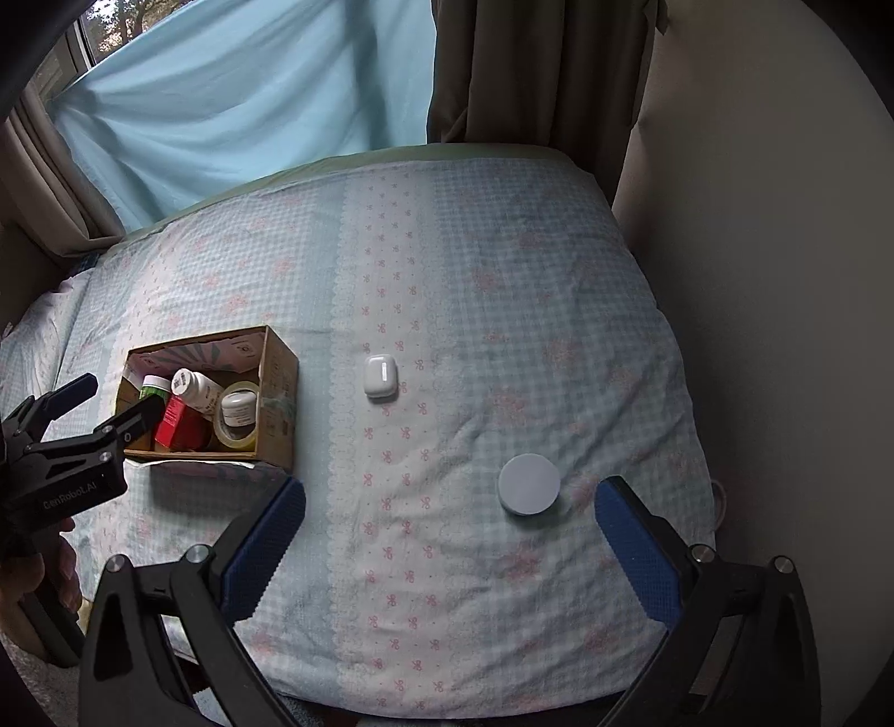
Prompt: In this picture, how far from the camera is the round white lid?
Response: The round white lid sits 35.8 centimeters from the camera.

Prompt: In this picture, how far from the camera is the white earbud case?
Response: The white earbud case sits 44.1 centimeters from the camera.

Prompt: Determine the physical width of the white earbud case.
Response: For the white earbud case, the width is 4.5 centimeters.

